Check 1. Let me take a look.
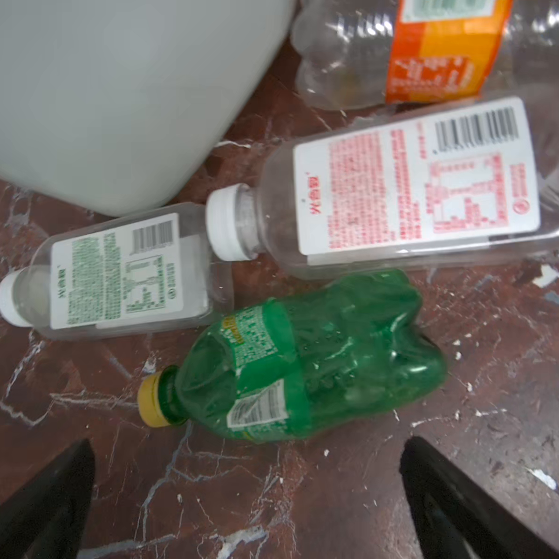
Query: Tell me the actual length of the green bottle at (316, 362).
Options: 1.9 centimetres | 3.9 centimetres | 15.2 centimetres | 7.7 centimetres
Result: 15.2 centimetres
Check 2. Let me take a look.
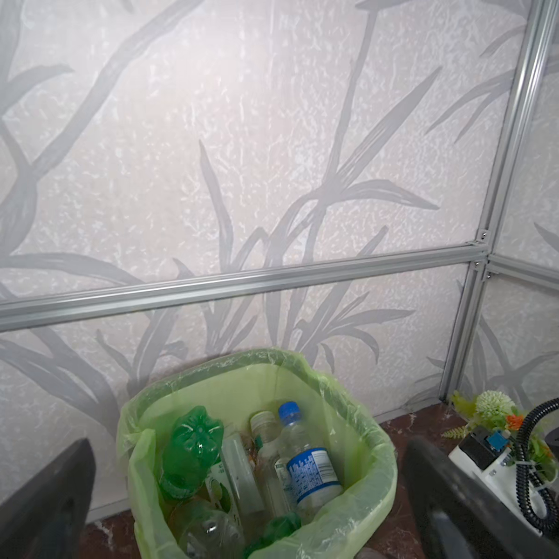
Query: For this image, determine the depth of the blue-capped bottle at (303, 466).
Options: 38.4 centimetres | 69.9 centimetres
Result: 38.4 centimetres
